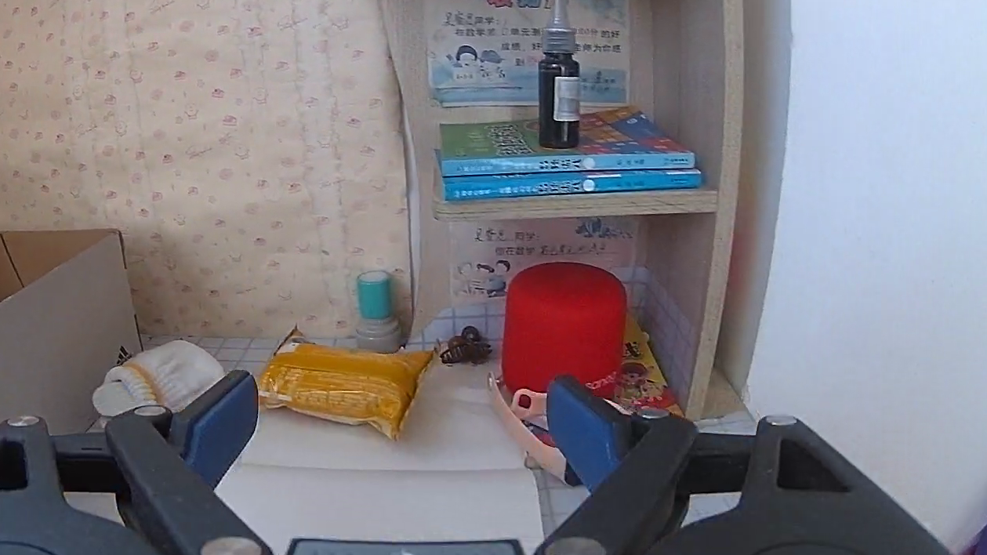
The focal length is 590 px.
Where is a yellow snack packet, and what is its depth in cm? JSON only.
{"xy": [346, 387], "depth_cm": 35.1}
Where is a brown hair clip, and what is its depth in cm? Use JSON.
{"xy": [466, 348], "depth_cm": 43.7}
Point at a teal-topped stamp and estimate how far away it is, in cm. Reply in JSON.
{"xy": [378, 313], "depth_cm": 45.9}
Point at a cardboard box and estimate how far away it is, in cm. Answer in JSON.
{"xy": [84, 297], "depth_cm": 36.9}
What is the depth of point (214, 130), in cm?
43.8
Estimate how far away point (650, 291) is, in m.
0.418
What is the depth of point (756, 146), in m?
0.327
